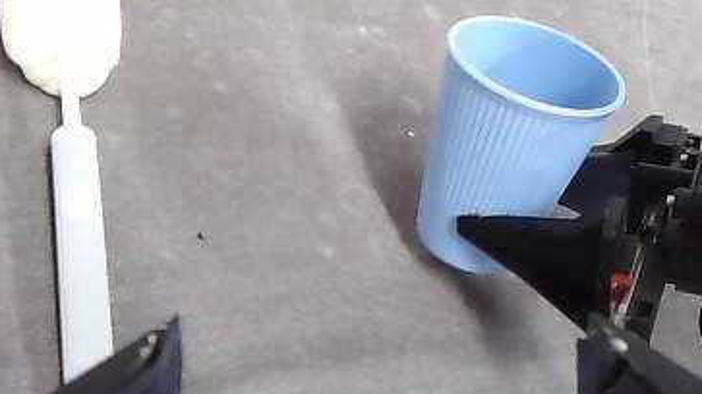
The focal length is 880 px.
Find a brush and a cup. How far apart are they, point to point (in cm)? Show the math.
Brush: at (68, 151), depth ~ 38.1 cm
Cup: at (513, 141), depth ~ 38.3 cm
Gap across the image ~ 19.3 cm
Depth gap = 38.3 - 38.1 = 0.2 cm
Distance = sqrt(gap across the image**2 + depth gap**2) = sqrt(19.3**2 + 0.2**2) = 19.3 cm
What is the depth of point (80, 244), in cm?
35.7
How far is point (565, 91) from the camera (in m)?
0.428
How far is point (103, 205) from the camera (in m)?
0.399
